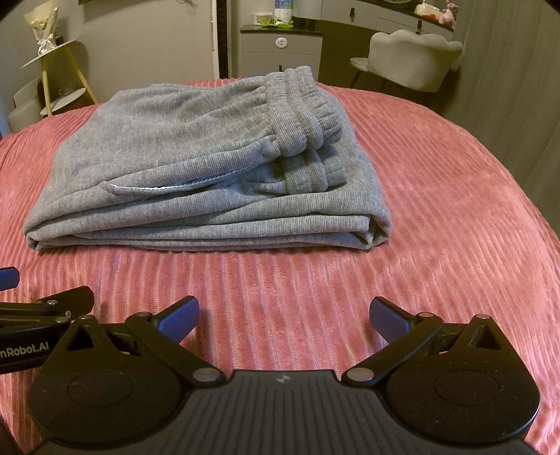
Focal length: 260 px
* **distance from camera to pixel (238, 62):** 1.082 meters
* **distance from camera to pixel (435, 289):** 0.190 meters
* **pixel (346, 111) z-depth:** 0.359 meters
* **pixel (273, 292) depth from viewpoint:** 0.188 meters
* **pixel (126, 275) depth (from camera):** 0.178 meters
